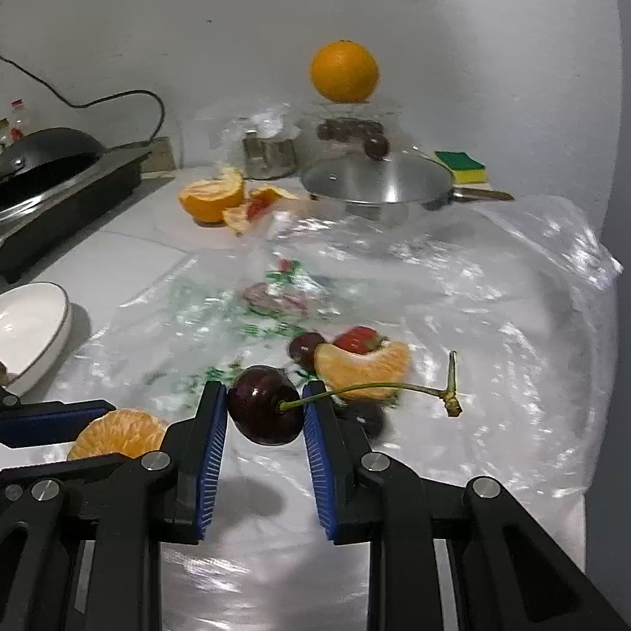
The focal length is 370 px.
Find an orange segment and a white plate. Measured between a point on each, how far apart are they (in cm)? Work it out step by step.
Orange segment: at (203, 200), depth ≈ 44.5 cm
White plate: at (23, 327), depth ≈ 34.7 cm
Offset across the image ≈ 24.6 cm
Depth offset = 44.5 - 34.7 = 9.8 cm
Total distance = √(offset across the image² + depth offset²) = √(24.6² + 9.8²) = 26.5 cm
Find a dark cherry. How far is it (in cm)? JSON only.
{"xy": [260, 387], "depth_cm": 11.3}
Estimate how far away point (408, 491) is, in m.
0.066
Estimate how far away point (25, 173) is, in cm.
54.9
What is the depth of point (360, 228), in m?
0.251
